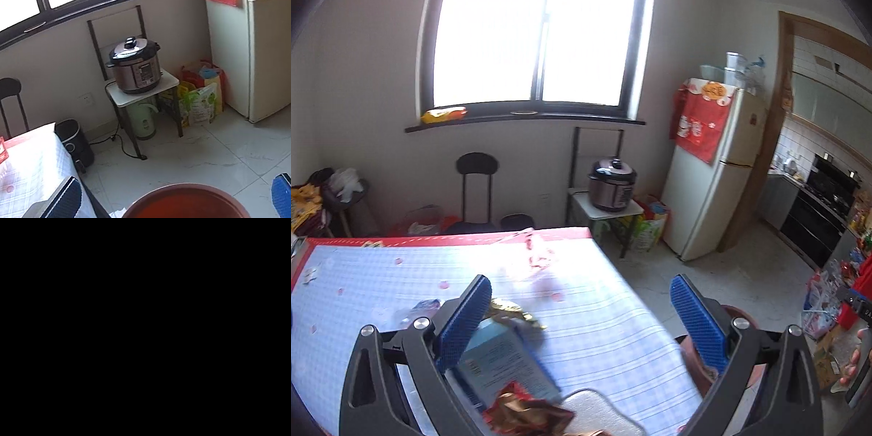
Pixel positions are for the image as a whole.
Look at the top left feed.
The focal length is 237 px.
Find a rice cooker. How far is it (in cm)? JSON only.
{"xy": [134, 67], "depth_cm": 122.9}
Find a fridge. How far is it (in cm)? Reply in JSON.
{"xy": [256, 18], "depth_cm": 117.8}
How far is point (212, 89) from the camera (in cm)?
162.8
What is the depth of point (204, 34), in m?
1.786
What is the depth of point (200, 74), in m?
1.697
